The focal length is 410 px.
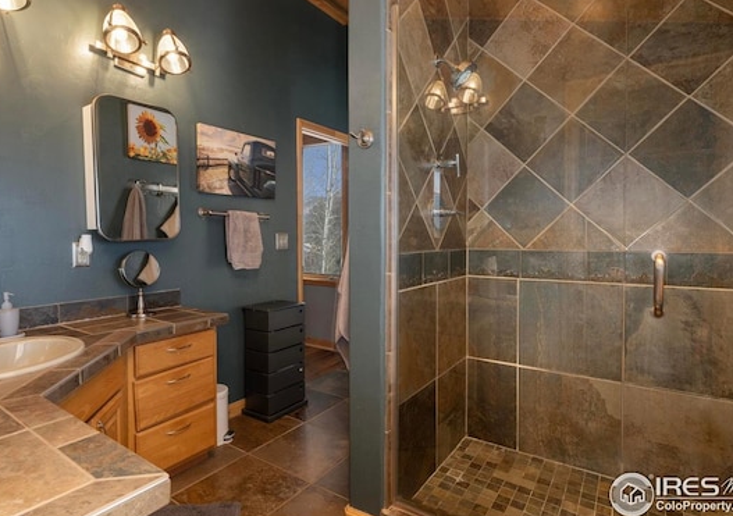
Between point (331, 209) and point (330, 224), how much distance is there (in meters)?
0.16

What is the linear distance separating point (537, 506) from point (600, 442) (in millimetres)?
489

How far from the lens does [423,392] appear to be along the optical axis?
70.0 inches

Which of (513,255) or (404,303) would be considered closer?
(404,303)

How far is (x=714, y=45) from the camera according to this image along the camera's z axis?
5.70 ft

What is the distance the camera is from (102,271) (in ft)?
6.18

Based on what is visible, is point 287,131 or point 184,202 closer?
point 184,202

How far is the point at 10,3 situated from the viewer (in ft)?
4.38

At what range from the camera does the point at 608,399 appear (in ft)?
6.49

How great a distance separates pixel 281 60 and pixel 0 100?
70.0 inches

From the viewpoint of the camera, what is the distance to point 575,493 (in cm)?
185

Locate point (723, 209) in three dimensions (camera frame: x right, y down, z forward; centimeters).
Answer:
(143, -20, 175)

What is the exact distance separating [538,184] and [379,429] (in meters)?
1.37

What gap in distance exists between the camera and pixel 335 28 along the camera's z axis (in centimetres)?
337

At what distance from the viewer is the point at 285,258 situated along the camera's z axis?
9.85ft

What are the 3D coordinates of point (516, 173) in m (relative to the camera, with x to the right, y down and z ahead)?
(0.74, -0.43, 2.09)

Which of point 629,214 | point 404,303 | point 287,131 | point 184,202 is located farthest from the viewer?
point 287,131

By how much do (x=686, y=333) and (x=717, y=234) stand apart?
1.39ft

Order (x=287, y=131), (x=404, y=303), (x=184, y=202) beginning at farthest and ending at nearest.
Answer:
(x=287, y=131) → (x=184, y=202) → (x=404, y=303)

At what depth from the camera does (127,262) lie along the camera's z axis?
6.38 ft

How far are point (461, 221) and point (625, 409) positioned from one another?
1113mm

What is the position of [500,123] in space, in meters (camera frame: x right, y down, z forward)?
(0.67, -0.68, 2.10)
